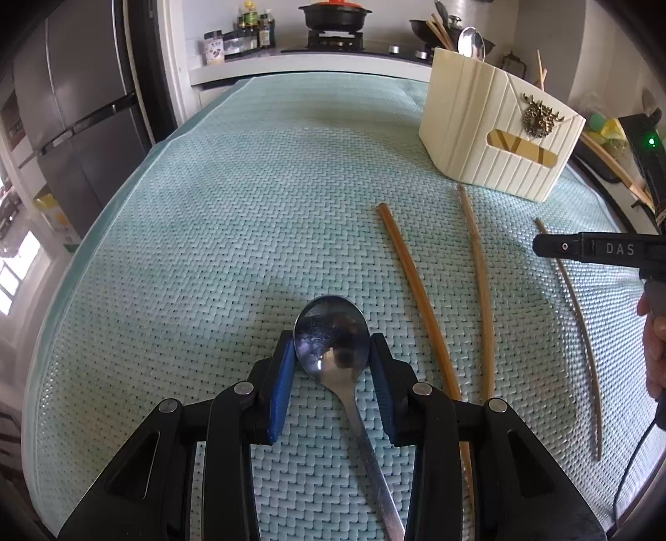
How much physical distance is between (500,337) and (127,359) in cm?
22.6

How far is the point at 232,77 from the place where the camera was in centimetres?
50.7

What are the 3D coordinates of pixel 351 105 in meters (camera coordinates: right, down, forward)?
(0.034, -0.274, 0.346)

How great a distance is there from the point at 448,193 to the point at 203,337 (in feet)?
0.745

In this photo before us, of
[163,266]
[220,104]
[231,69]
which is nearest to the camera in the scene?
[163,266]

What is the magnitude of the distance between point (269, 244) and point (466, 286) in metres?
0.132

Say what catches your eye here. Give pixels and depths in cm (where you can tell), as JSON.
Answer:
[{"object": "cream utensil holder", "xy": [495, 137], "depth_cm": 17.7}, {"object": "stove", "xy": [336, 42]}, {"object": "steel spoon", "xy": [333, 333], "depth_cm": 10.5}, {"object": "fridge", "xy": [75, 104]}, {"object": "teal woven mat", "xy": [207, 249], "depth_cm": 16.2}]

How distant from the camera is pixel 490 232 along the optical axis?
18.1cm

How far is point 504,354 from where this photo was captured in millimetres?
122

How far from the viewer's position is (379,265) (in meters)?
0.158

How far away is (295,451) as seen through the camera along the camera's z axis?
0.096 meters

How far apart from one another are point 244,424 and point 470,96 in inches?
10.19

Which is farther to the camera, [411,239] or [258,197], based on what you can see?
[258,197]

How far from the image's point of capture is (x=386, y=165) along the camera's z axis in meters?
0.232

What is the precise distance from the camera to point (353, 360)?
0.339 feet

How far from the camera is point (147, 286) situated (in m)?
0.143

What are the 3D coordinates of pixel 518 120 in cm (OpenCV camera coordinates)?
(16.8, -13.9, 15.1)

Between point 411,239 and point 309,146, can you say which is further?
point 309,146
